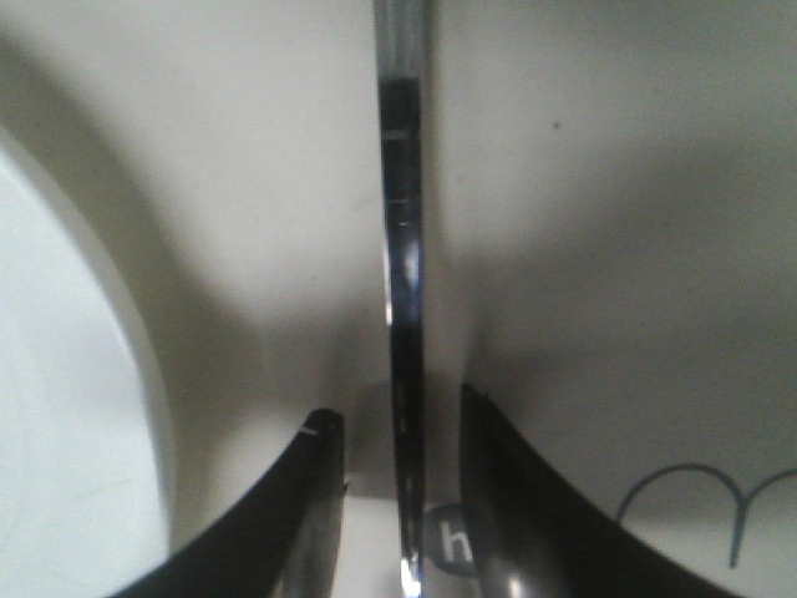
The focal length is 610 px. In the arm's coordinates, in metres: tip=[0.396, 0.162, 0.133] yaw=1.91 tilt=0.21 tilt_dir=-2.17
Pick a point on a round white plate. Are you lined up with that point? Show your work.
Round white plate: at (84, 513)
Going straight down, the gripper lands at: (415, 431)
Offset right in the image ~ -0.073 m
Offset up in the image ~ -0.020 m
Image right, in the arm's axes = (cos(yaw), sin(yaw)) = (cos(1.91), sin(1.91)) = (-0.333, 0.943)
Image up, in the arm's axes = (-sin(yaw), cos(yaw)) = (-0.943, -0.333)
Move = offset right * image right + offset up * image up = -0.073 * (-0.333, 0.943) + (-0.020) * (-0.943, -0.333) = (0.043, -0.062) m
Target = tip + move = (0.396, 0.162) + (0.043, -0.062) = (0.439, 0.100) m
Length of the move = sqrt(0.043**2 + (-0.062)**2) = 0.075 m
Lined up (within 0.02 m)? 0.075 >= 0.02, so no
